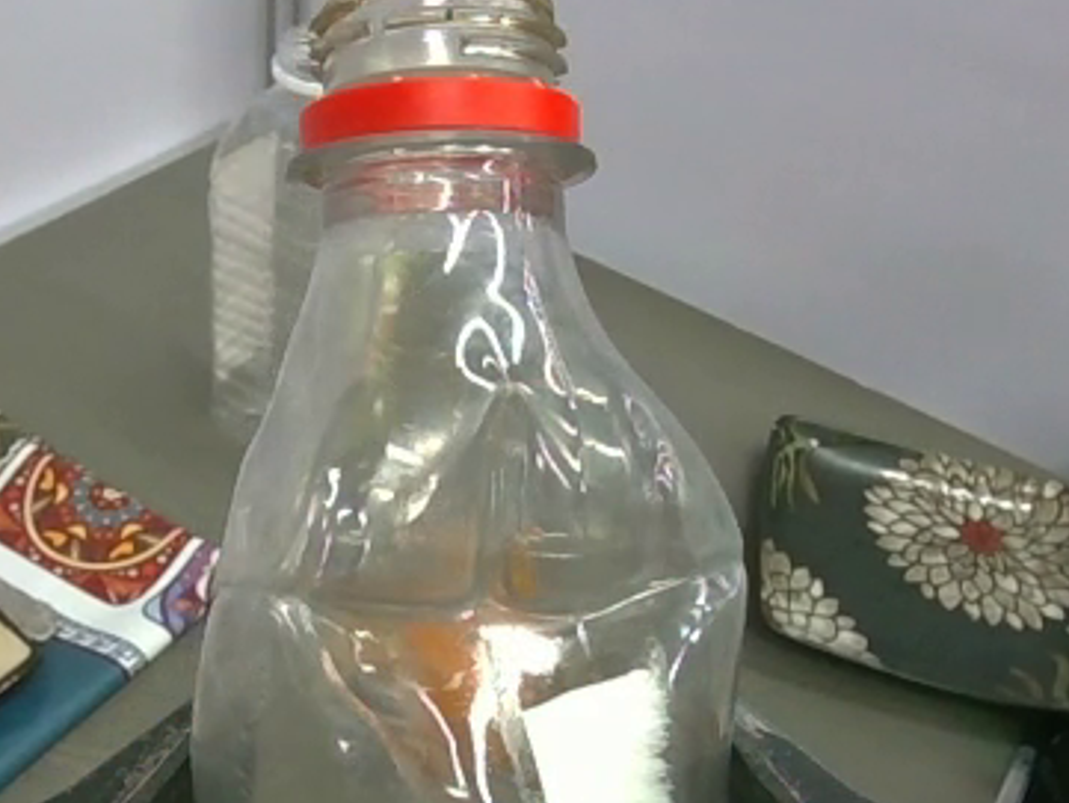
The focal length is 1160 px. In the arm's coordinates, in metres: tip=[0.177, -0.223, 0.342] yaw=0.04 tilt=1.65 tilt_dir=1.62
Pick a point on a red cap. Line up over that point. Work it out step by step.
Red cap: pixel (413, 102)
Spot straight below the gripper: (463, 725)
Offset right in the image ~ -0.012 m
Offset up in the image ~ 0.016 m
Image right, in the arm's axes = (cos(yaw), sin(yaw)) = (cos(0.04), sin(0.04)) = (0.999, 0.040)
Image up, in the arm's axes = (-sin(yaw), cos(yaw)) = (-0.040, 0.999)
Move = offset right * image right + offset up * image up = -0.012 * (0.999, 0.040) + 0.016 * (-0.040, 0.999) = (-0.013, 0.016) m
Target = tip + move = (0.177, -0.223) + (-0.013, 0.016) = (0.164, -0.207) m
Distance to move = sqrt((-0.013)**2 + 0.016**2) = 0.021 m
Lined up before the move (within 0.02 m)? 0.021 >= 0.02, so no
